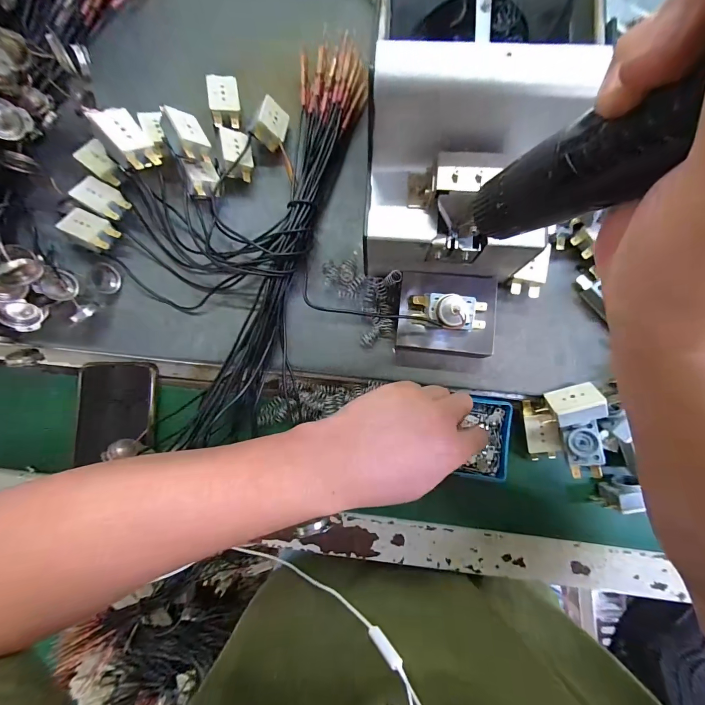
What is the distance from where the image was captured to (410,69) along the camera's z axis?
18.4 centimetres

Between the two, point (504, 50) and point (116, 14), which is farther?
point (116, 14)

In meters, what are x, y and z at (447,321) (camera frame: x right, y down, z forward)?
(0.075, -0.025, 0.267)

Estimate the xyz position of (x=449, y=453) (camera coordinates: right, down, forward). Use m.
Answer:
(0.066, 0.068, 0.228)

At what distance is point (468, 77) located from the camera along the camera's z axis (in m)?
0.186

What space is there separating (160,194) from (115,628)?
708 mm

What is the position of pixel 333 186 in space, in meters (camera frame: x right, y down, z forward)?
(-0.019, -0.167, 0.339)

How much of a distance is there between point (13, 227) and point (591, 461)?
561 mm

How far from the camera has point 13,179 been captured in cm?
32.2

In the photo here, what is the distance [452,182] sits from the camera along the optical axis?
0.214 meters

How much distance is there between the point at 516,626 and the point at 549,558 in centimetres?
6.5

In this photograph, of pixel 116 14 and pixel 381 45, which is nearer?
pixel 381 45

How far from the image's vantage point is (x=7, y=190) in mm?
319

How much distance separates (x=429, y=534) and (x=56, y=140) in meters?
0.535

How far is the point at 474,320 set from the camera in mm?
284

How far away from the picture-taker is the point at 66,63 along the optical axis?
0.959 ft

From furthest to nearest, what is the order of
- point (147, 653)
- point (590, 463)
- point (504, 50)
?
point (147, 653)
point (590, 463)
point (504, 50)

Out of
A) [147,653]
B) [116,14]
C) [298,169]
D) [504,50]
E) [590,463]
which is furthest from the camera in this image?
[147,653]

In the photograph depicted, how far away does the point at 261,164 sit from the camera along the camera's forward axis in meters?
0.343

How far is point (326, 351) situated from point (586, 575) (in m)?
0.315

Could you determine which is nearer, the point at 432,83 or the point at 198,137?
the point at 432,83

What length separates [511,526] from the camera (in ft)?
1.032

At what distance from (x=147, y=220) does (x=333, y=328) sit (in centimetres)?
20.9
